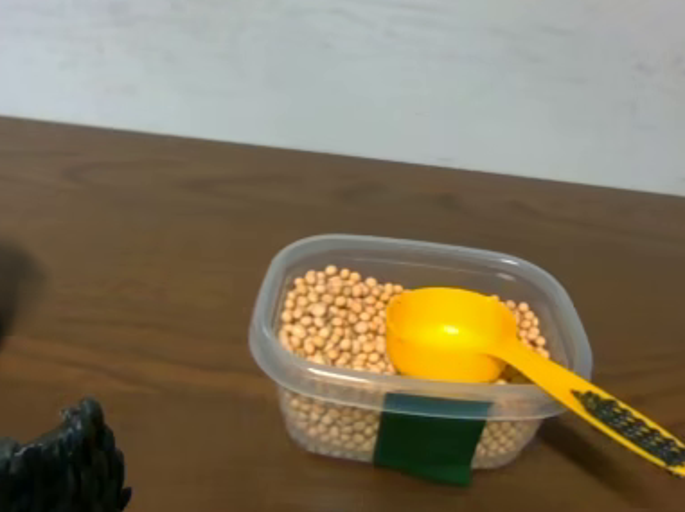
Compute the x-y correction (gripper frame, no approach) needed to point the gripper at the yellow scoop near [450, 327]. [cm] right: 2.6 centimeters, down: 8.2 centimeters
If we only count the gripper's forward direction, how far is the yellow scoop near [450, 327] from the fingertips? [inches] 6.9 inches
